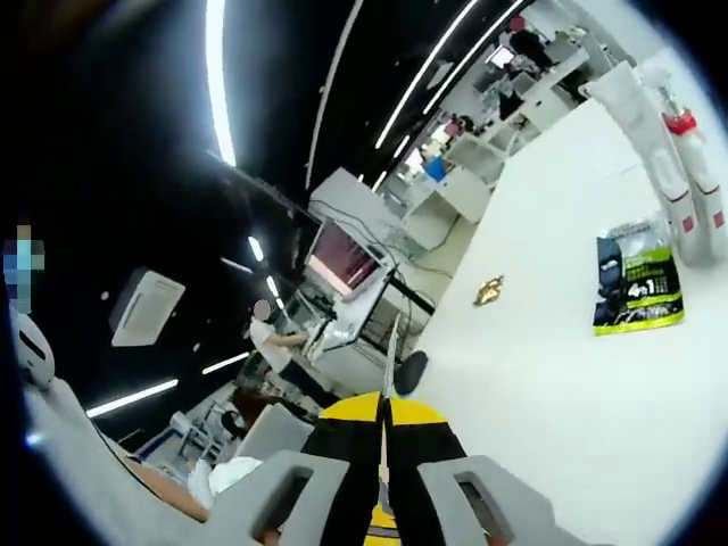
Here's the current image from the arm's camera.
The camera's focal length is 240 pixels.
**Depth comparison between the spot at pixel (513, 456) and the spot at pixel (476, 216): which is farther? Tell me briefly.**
The spot at pixel (476, 216), by depth.

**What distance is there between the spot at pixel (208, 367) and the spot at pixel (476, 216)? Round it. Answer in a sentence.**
The distance is about 5.9 meters.

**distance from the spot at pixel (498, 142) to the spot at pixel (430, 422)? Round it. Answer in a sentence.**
I get 2.6 meters.

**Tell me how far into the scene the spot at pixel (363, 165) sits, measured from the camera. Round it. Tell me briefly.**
Depth: 5.0 meters.

